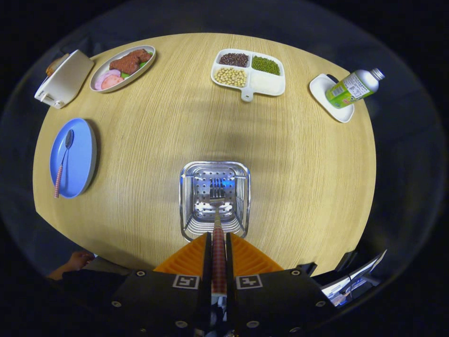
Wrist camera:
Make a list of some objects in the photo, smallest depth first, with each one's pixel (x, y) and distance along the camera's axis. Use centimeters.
- white divided plate: [247, 92], 25.2 cm
- white divided plate: [318, 86], 26.4 cm

